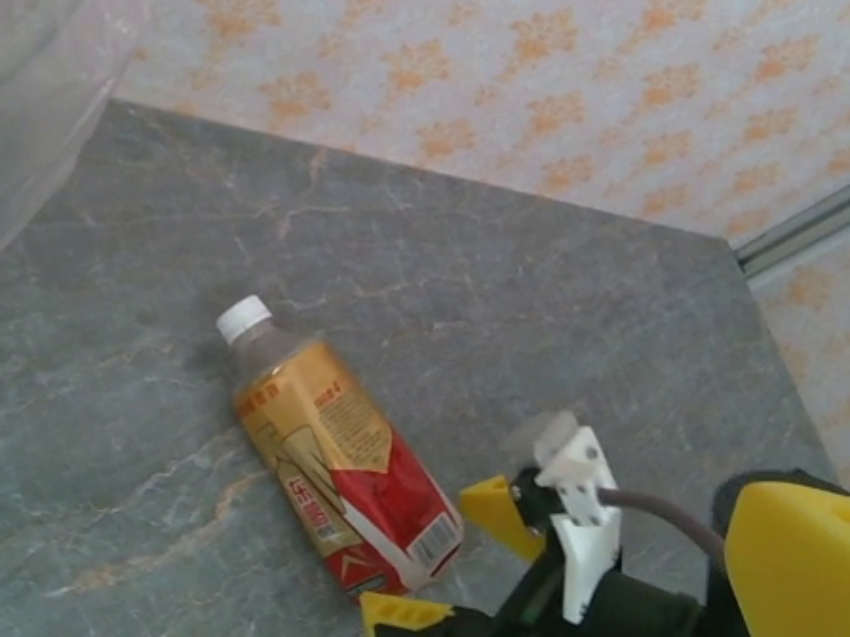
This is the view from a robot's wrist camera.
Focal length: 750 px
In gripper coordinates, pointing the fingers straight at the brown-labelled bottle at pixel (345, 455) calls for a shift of 0.6 cm left and 20.3 cm down.
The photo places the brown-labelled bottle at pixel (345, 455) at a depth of 39.6 cm.
